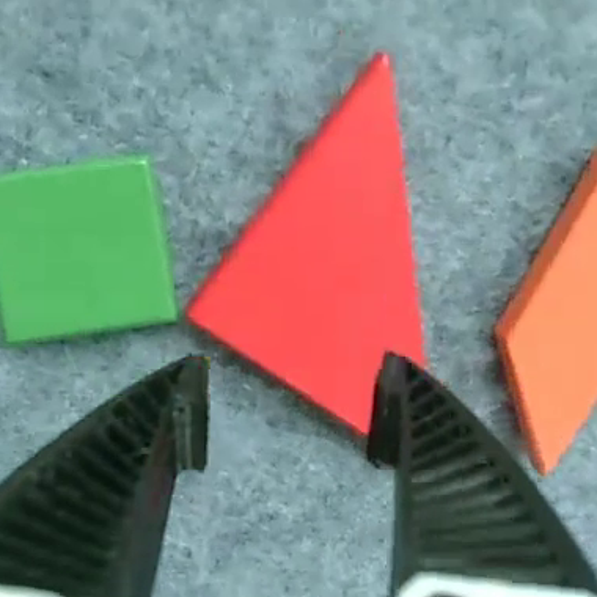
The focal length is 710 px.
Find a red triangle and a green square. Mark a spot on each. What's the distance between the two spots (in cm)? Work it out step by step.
Red triangle: at (330, 245), depth ~ 15.2 cm
Green square: at (76, 249), depth ~ 14.5 cm
Offset across the image ~ 5.3 cm
Depth offset = 15.2 - 14.5 = 0.7 cm
Straight-line distance = sqrt(offset across the image**2 + depth offset**2) = sqrt(5.3**2 + 0.7**2) = 5.3 cm
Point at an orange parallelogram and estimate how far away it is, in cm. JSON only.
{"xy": [582, 299], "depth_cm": 15.6}
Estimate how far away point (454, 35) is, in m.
0.15
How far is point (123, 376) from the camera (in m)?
0.16
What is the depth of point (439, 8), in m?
0.15
